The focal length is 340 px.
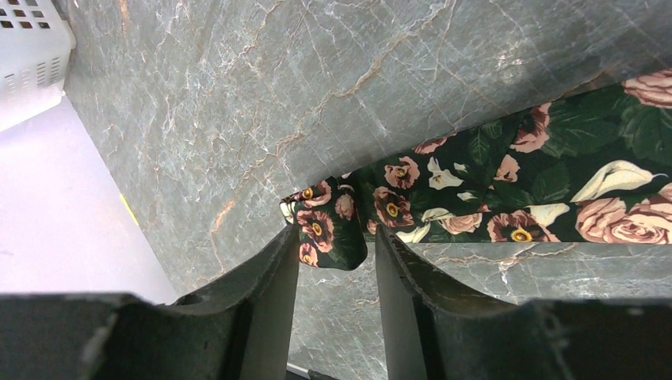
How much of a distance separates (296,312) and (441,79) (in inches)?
8.54

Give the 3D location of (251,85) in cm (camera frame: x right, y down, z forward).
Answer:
(-5.2, -6.1, 19.8)

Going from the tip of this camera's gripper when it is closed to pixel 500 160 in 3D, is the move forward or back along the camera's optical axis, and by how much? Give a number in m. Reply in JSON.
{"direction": "back", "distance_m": 0.035}

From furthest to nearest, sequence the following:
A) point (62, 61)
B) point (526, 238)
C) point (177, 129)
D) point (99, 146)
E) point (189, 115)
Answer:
point (99, 146) > point (62, 61) > point (177, 129) > point (189, 115) > point (526, 238)

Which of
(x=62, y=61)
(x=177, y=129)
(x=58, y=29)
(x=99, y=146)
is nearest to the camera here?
(x=177, y=129)

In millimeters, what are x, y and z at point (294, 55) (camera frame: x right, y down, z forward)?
(-23, -67, 168)

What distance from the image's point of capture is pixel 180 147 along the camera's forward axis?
29.0 centimetres

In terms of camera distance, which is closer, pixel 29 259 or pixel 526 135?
pixel 526 135

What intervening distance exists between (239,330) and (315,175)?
138mm

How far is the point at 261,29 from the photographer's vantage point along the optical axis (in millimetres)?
175

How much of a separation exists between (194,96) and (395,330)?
21.7 centimetres

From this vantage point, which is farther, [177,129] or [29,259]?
[29,259]

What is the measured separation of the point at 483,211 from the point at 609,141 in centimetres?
4.6

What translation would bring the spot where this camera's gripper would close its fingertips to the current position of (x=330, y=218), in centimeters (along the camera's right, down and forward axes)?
(-0.3, -0.7, 0.2)

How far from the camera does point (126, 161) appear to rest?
39.8cm

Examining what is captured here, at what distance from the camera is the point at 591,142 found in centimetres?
9.5

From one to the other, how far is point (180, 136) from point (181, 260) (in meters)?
0.197

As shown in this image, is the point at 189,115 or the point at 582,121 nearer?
the point at 582,121

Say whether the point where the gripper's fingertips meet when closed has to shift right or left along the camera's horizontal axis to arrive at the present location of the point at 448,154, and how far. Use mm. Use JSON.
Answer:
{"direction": "right", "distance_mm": 41}

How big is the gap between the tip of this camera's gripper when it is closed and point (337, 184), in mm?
22

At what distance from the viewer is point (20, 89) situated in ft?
1.139

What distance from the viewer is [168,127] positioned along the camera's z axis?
290mm

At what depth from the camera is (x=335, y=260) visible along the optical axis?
0.513 ft

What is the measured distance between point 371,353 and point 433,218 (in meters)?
0.134

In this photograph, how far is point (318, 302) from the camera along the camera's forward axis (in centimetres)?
24.8

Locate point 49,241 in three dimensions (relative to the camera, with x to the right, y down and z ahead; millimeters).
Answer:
(-408, 70, 474)

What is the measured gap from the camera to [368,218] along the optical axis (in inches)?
6.58
